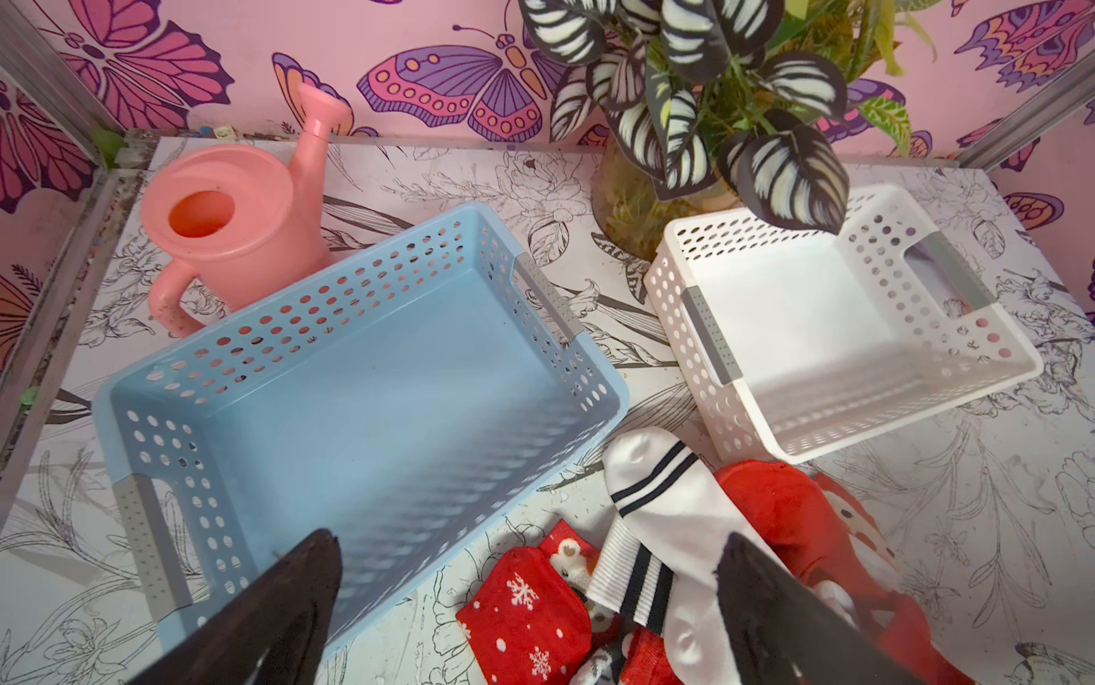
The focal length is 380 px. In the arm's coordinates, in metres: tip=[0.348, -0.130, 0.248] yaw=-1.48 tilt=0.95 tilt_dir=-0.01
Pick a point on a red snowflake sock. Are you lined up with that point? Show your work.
Red snowflake sock: pixel (528, 599)
Spot straight below the gripper: (490, 547)
Error right in the image ≈ 0.027 m
Error up in the image ≈ -0.032 m
Image right, in the arm's axes = (cos(yaw), sin(yaw)) = (cos(-1.48), sin(-1.48)) = (0.091, -0.996)
Image up, in the arm's axes = (-sin(yaw), cos(yaw)) = (0.996, 0.091)
Move = error right × image right + error up × image up = 0.027 × (0.091, -0.996) + (-0.032) × (0.996, 0.091) = (-0.029, -0.030) m
New position = tip + move = (0.348, -0.130) + (-0.029, -0.030) = (0.319, -0.160) m
Length of the move = √((-0.029)² + (-0.030)²) = 0.042 m
Lined up (within 0.02 m)? 0.042 ≥ 0.02, so no
